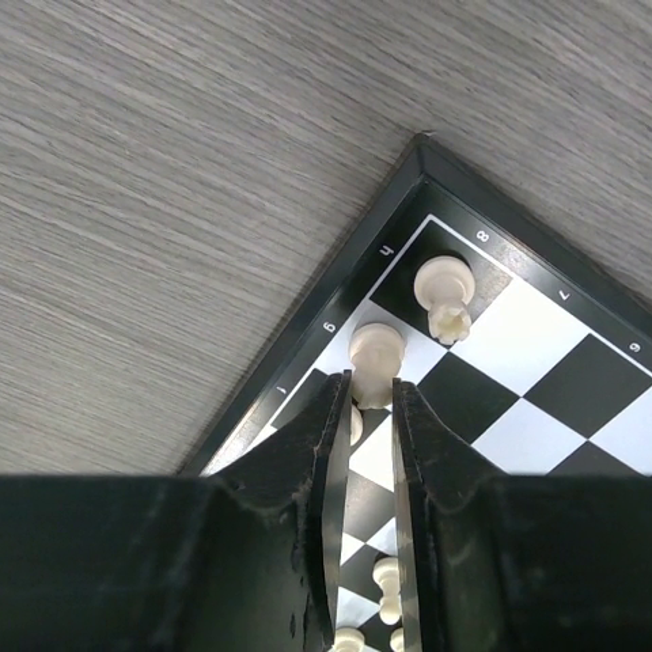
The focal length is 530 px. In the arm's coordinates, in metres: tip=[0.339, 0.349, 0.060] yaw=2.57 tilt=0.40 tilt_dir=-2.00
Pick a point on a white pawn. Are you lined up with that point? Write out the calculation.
White pawn: at (446, 284)
Where the gripper would land: (370, 381)
Offset right in the picture ≈ 0.020 m
Offset up in the picture ≈ 0.026 m
Picture right, in the arm's axes = (cos(yaw), sin(yaw)) = (cos(2.57), sin(2.57)) = (-0.841, 0.541)
Picture up, in the arm's axes = (-sin(yaw), cos(yaw)) = (-0.541, -0.841)
Move = offset right * picture right + offset up * picture up = 0.020 * (-0.841, 0.541) + 0.026 * (-0.541, -0.841) = (-0.031, -0.011) m
Goal = tip + move = (0.339, 0.349) + (-0.031, -0.011) = (0.308, 0.338) m
Length of the move = sqrt((-0.031)^2 + (-0.011)^2) = 0.033 m
Lined up (within 0.02 m)? 0.033 >= 0.02, so no
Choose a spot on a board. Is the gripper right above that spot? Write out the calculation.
Board: at (569, 381)
Where the gripper would land: (370, 381)
Offset right in the picture ≈ 0.063 m
Offset up in the picture ≈ -0.012 m
Picture right, in the arm's axes = (cos(yaw), sin(yaw)) = (cos(2.57), sin(2.57)) = (-0.841, 0.541)
Picture up, in the arm's axes = (-sin(yaw), cos(yaw)) = (-0.541, -0.841)
Move = offset right * picture right + offset up * picture up = 0.063 * (-0.841, 0.541) + (-0.012) * (-0.541, -0.841) = (-0.046, 0.044) m
Goal = tip + move = (0.339, 0.349) + (-0.046, 0.044) = (0.293, 0.393) m
Length of the move = sqrt((-0.046)^2 + 0.044^2) = 0.064 m
Lined up (within 0.02 m)? 0.064 >= 0.02, so no
